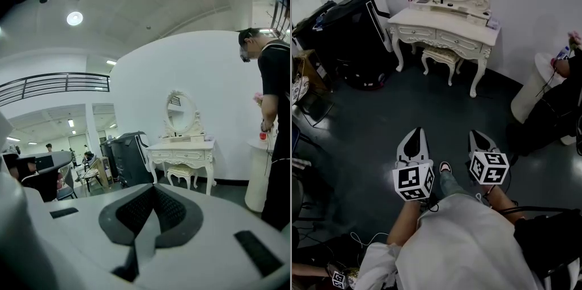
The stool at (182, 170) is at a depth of 41 in.
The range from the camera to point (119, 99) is 95 in.
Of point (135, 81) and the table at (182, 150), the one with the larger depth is point (135, 81).
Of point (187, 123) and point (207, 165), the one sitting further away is point (187, 123).
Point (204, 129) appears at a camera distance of 40 in.
